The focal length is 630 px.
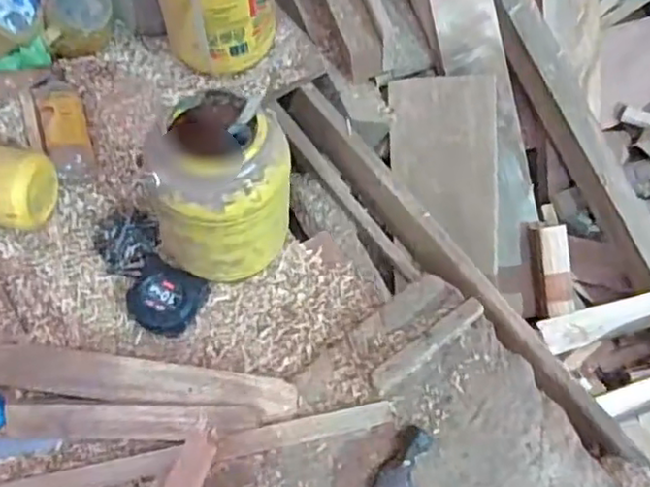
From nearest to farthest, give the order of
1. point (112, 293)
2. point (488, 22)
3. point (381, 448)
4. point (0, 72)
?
point (381, 448) < point (112, 293) < point (0, 72) < point (488, 22)

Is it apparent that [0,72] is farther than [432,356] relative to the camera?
Yes

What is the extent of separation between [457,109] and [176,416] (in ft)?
2.146

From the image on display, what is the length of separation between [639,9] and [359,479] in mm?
1020

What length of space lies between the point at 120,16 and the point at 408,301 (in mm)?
567

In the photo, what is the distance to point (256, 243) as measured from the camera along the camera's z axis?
0.700 metres

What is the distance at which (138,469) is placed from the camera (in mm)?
674

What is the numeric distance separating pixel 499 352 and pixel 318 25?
25.55 inches

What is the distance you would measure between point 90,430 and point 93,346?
0.319ft

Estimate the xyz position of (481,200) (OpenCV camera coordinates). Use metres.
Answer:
(0.258, -0.072, 1.056)

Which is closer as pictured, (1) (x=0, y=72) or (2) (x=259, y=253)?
(2) (x=259, y=253)

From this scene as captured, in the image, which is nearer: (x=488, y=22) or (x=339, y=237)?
(x=488, y=22)

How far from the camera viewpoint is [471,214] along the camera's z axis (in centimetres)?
106.6

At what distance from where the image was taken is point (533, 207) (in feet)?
3.579

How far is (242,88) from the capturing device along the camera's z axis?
900 millimetres

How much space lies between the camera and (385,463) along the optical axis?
0.670 meters

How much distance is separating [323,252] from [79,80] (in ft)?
1.390

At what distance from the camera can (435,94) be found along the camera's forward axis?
103.4 centimetres

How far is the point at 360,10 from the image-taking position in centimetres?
101.3

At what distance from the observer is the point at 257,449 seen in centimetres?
67.7

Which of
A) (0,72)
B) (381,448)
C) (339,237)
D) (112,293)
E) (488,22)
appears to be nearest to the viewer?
(381,448)

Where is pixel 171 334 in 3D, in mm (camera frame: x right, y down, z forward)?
(-180, 106, 737)

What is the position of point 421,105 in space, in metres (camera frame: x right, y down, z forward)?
(0.160, -0.230, 1.046)
